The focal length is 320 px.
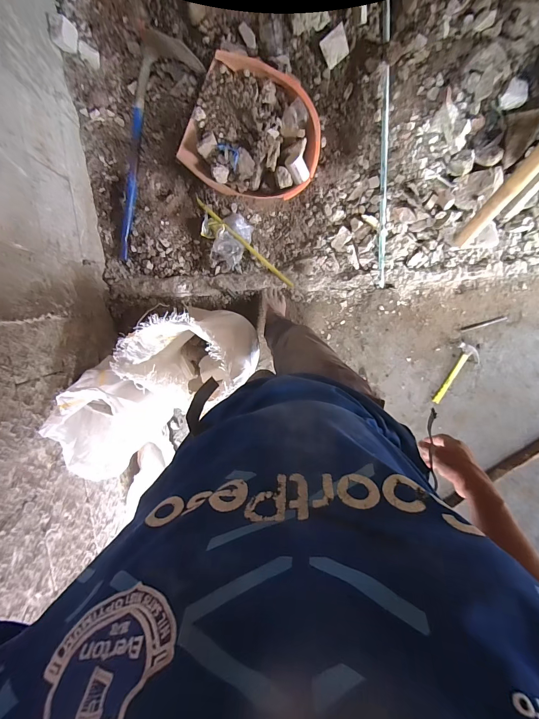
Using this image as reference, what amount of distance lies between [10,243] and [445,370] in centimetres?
145.0

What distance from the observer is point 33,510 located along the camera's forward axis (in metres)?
0.788

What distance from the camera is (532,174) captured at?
0.892 m

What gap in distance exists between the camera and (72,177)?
1009 mm

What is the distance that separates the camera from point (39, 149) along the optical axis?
873 mm

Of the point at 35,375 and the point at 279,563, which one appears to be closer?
the point at 279,563

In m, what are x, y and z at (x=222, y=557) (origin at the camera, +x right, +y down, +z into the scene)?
(-0.028, 0.119, 0.192)

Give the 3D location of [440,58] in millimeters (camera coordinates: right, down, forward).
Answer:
(548, -964, 1020)

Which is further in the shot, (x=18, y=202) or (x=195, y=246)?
(x=195, y=246)

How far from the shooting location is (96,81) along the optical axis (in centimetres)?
100.8

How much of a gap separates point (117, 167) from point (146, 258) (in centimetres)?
31.1

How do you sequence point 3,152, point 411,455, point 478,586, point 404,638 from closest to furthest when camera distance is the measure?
1. point 404,638
2. point 478,586
3. point 411,455
4. point 3,152

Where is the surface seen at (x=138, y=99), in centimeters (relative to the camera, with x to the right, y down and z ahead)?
(-43.0, -84.9, 104.1)

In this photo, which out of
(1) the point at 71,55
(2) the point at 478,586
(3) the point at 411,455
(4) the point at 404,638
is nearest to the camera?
(4) the point at 404,638

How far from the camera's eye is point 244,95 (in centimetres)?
96.3

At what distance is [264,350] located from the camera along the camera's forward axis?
126.3 cm

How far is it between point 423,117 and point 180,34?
2.751ft

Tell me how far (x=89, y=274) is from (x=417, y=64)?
4.210 feet

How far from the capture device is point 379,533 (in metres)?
0.200

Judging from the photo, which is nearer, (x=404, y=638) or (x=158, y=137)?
(x=404, y=638)

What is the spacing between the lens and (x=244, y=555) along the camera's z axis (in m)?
0.193

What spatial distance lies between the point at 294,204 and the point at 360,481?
3.777 feet

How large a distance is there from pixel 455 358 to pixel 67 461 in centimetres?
136.4
